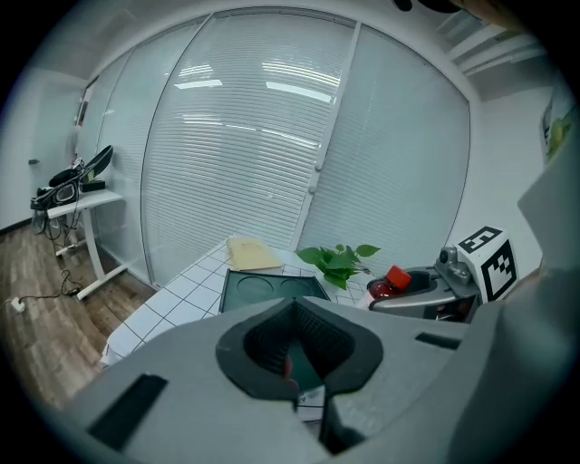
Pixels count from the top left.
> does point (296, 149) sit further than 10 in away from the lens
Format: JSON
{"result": true}
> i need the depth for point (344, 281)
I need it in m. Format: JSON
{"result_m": 0.337}
